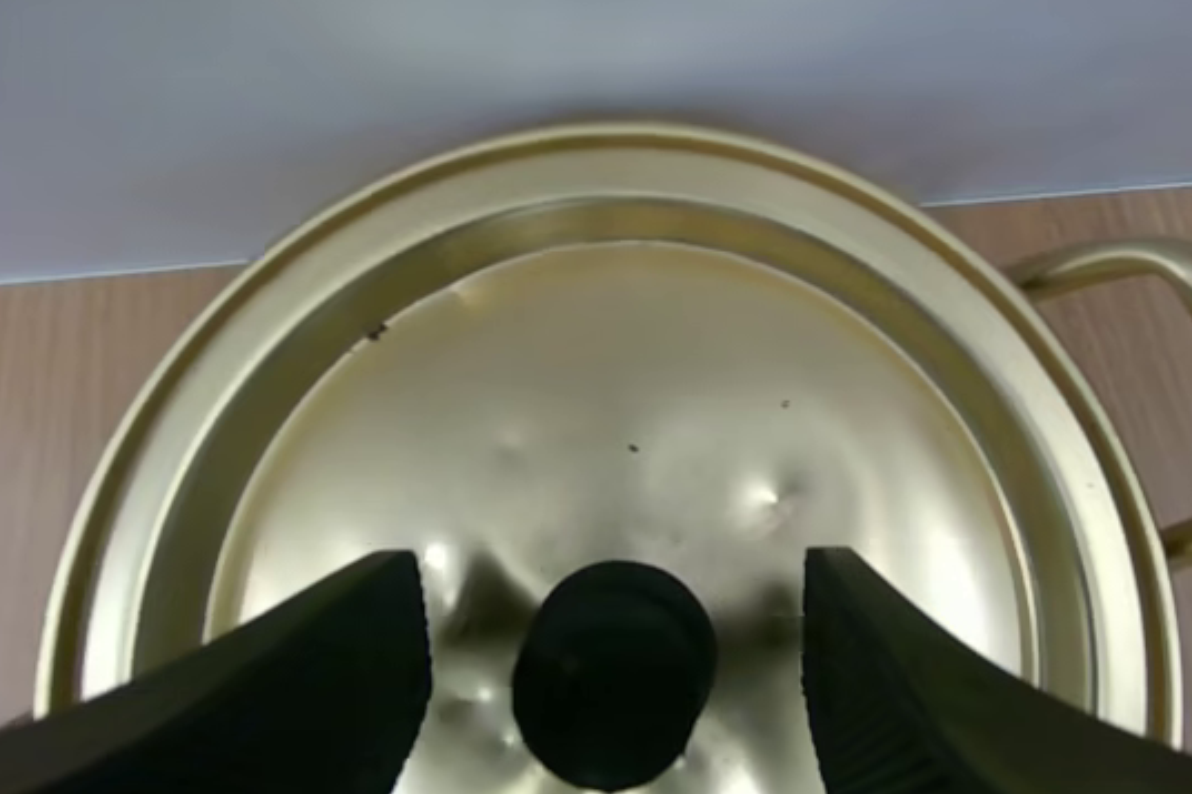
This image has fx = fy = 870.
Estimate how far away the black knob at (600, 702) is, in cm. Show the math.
Real span: about 3.0 cm
Edge pixels: (565, 781), (660, 571)
Span in the image = sqrt((660 - 565)^2 + (781 - 571)^2) = 230 px
Depth = focal length * real span / span in the image = 870 * 3.0 / 230 = 11.3 cm
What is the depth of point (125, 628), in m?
0.13
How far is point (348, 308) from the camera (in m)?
0.14
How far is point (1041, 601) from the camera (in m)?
0.14
